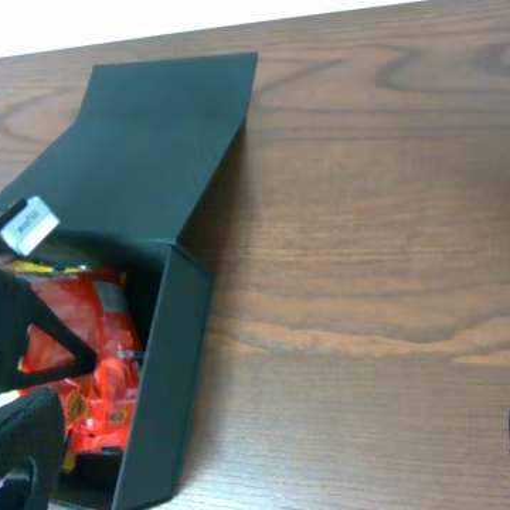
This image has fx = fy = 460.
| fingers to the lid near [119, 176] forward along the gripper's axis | 319 mm |
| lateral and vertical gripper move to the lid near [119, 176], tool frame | left: 142 mm and down: 34 mm |
